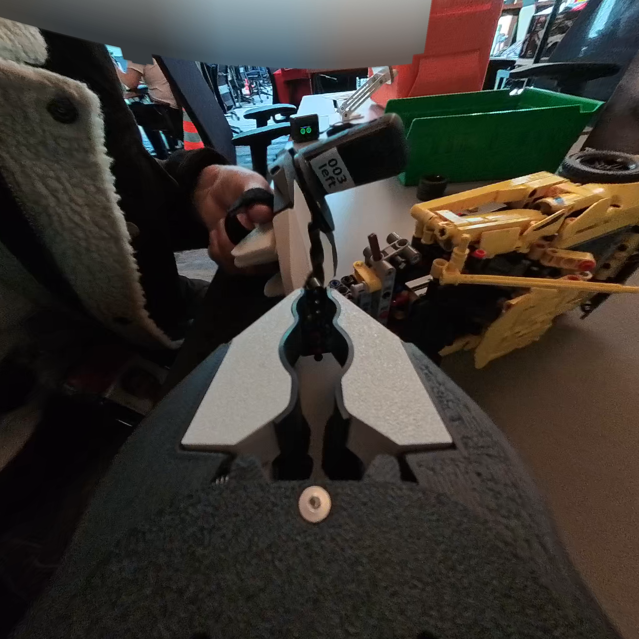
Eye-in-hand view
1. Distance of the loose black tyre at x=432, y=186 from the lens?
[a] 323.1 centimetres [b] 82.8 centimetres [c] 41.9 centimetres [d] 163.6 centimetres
c
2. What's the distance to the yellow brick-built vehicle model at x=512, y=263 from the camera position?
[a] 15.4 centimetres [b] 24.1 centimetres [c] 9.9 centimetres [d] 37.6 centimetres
a
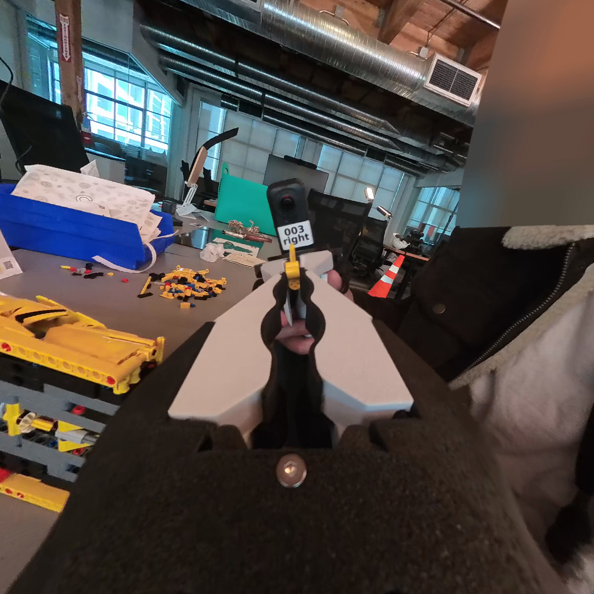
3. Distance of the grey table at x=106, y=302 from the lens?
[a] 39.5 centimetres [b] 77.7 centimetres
a
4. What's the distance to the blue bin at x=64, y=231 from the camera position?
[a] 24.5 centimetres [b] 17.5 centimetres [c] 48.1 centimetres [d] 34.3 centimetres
c
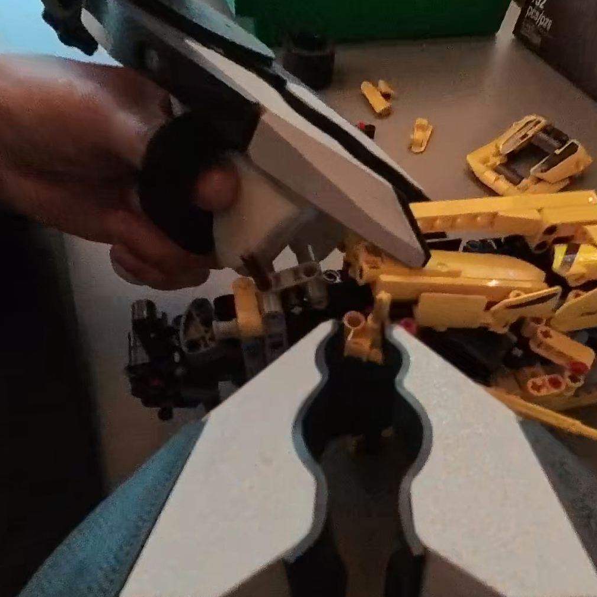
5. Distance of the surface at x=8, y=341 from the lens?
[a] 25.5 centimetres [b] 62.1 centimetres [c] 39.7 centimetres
a
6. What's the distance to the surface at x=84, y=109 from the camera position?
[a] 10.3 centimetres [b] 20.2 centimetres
b
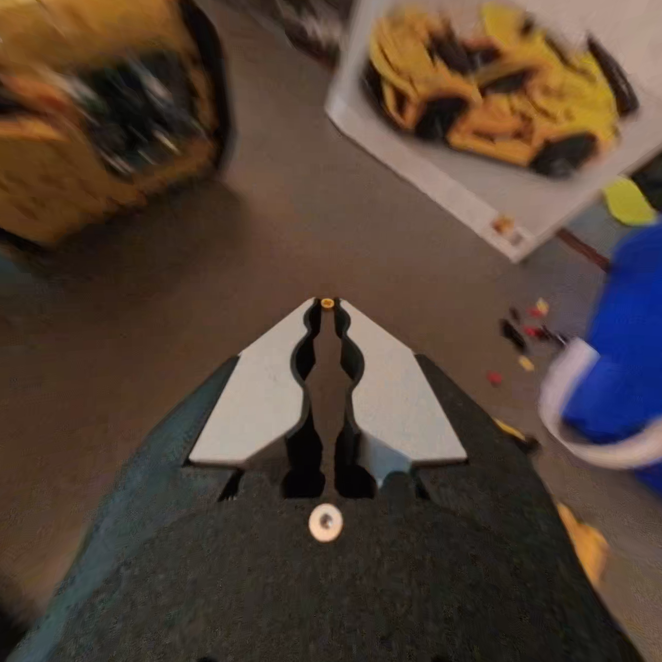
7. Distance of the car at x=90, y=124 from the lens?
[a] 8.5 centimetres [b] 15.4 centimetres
b
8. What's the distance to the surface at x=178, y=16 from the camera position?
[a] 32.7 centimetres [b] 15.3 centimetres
b
